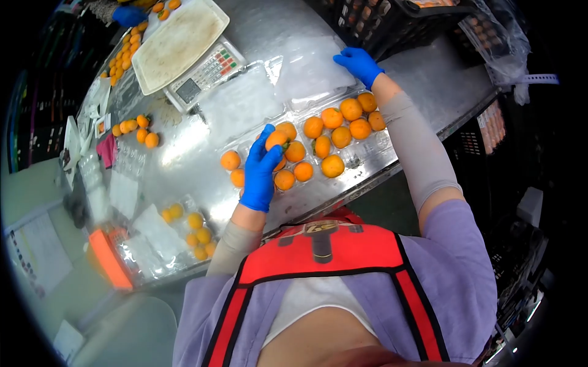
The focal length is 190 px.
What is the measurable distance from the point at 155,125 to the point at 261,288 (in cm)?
58.7

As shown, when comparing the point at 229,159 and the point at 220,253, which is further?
the point at 229,159

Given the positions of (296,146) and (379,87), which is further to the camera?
(296,146)

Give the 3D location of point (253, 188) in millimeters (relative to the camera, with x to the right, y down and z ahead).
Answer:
(-60, 15, 343)

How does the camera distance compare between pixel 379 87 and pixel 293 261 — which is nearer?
pixel 293 261

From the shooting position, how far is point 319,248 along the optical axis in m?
0.237

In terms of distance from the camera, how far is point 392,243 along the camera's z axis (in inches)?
8.69

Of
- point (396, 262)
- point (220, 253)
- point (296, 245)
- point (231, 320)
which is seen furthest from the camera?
point (220, 253)

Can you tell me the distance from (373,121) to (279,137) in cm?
24.2

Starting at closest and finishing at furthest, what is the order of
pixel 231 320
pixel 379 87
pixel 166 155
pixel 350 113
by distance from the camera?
pixel 231 320 < pixel 379 87 < pixel 350 113 < pixel 166 155

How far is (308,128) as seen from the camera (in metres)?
0.433

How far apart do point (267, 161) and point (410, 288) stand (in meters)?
0.297

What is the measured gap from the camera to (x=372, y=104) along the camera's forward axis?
39.7 cm

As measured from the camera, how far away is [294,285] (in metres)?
0.204

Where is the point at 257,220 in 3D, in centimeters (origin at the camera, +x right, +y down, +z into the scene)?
(-5.6, 7.6, 35.8)

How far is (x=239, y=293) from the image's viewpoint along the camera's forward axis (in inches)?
7.94

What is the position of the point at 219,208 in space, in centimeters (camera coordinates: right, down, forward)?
(-19.8, 8.2, 53.4)

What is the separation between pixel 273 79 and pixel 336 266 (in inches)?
16.95

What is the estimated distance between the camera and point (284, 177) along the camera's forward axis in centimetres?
46.1

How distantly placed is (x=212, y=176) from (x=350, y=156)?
1.262 feet

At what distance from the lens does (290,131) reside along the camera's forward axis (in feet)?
1.448

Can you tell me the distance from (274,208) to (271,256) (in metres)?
0.275

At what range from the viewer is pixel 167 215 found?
52.1 cm
